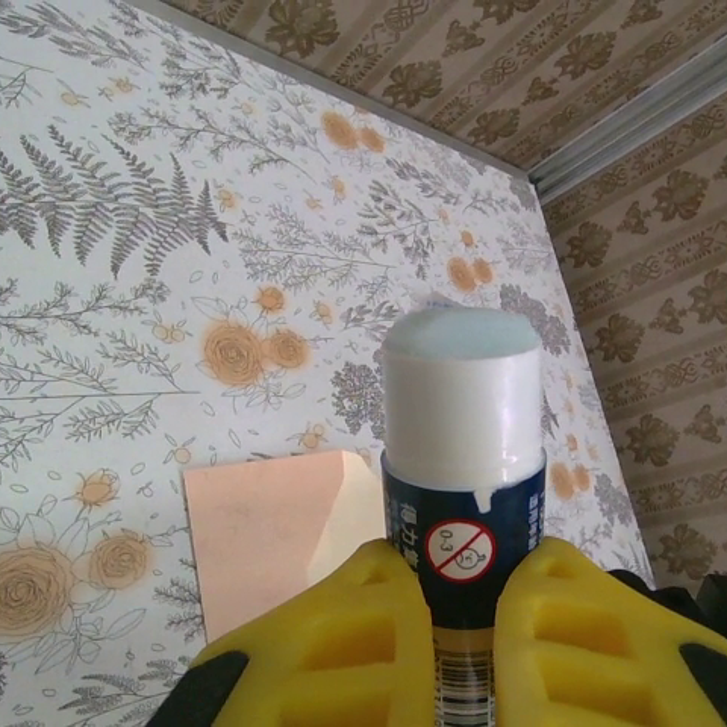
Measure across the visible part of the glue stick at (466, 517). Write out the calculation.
Real span ≈ 2.3 cm
Edges: (386, 517), (542, 517)
Span in pixels = 542 - 386 = 156 px
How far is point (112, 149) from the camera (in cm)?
37.9
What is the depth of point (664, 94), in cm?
73.7
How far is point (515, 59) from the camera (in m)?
0.640
